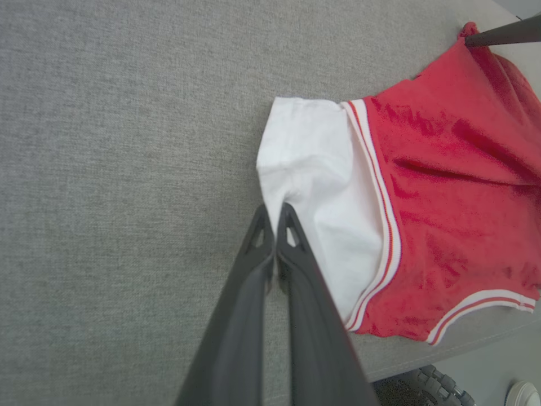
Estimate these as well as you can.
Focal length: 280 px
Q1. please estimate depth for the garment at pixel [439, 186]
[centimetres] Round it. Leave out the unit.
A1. 23

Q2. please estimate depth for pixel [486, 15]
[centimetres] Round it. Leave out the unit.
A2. 36

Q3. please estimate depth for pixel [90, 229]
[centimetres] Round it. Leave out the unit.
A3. 13

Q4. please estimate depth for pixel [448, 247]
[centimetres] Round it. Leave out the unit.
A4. 21

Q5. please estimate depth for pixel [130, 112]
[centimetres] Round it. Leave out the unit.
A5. 14

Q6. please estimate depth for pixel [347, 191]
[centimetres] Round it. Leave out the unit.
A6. 16

